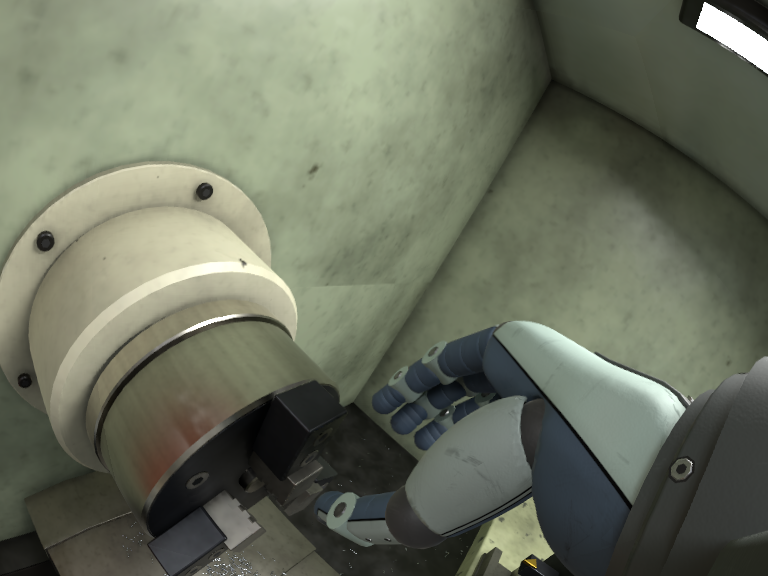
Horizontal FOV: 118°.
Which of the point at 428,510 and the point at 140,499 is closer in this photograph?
the point at 428,510

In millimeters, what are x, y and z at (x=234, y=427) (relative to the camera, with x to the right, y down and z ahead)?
(-64, 60, 144)

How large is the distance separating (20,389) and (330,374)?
0.492m

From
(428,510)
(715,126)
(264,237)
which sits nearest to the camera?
(428,510)

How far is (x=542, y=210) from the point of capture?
0.624 metres

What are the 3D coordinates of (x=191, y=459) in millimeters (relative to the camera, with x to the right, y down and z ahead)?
(-81, 72, 130)

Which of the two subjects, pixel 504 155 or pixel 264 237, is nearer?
pixel 264 237

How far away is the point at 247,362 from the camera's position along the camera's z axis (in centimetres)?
16.6

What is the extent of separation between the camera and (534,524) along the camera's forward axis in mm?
454

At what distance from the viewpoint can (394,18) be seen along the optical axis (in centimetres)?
25.7

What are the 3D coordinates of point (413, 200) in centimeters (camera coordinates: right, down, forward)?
(3.9, -11.6, 48.1)

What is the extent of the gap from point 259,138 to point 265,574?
418 millimetres

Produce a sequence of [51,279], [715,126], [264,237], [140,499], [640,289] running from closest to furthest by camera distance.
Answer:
[140,499]
[51,279]
[264,237]
[715,126]
[640,289]

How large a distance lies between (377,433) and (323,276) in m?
0.486

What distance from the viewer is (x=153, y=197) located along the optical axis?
19.8cm

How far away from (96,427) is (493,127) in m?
0.599

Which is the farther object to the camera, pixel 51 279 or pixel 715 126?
pixel 715 126

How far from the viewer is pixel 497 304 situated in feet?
2.202

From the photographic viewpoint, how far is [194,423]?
135 mm

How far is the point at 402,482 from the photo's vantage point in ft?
2.204

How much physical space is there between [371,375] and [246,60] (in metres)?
0.703

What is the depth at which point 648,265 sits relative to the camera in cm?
53.2

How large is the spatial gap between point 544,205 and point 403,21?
0.456 meters
